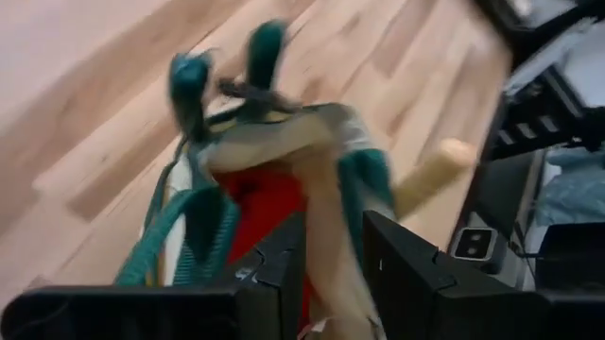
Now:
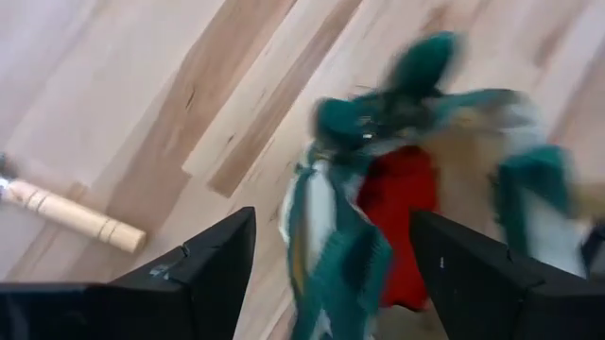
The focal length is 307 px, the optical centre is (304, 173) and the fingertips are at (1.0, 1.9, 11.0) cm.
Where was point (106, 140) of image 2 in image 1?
out of view
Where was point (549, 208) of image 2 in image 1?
[374, 195]
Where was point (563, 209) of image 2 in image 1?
[386, 198]
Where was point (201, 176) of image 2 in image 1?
[60, 193]
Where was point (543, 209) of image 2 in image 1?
[370, 196]
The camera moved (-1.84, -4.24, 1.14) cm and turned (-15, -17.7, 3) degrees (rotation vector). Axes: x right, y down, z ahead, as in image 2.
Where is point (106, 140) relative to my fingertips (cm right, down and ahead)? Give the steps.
Match in image 1: out of view, so can't triangulate
Estimated depth ≈ 22.5 cm
Right of the camera ≈ -14.7 cm
Down from the camera ≈ -2.4 cm
Offset = (right, down, depth) - fingertips = (-14.7, -2.4, 22.5) - (1.0, 1.9, 11.0) = (-15.7, -4.3, 11.5) cm
Between the fingers? no
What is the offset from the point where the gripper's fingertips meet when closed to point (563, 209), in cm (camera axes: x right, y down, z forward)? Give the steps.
Match in image 1: (386, 198)
Lens distortion: small
Without the rotation = (386, 198) rotated by (15, 17.7, -3) degrees = (503, 106)
Disparity in y = 106 - 209 = -103 px
Pixels from centre = 106 - 173 = -67 px
Depth = (focal length * move down - pixels from centre * move ahead) / disparity = (307 * (-4.24) - (-67) * 1.14) / (-103) = (-1301.68 - (-76.38)) / (-103) = -1225.3 / (-103) = 11.9 cm
Right of the camera = (x - centre x) * depth / focal length = (563 - 304) * 11.9 / 307 = 10.0 cm
Down from the camera = (y - centre y) * depth / focal length = (209 - 173) * 11.9 / 307 = 1.4 cm
Offset = (right, down, depth) - fingertips = (10.0, 1.4, 11.9) - (1.0, 1.9, 11.0) = (9.0, -0.5, 0.9) cm
Between the fingers? no
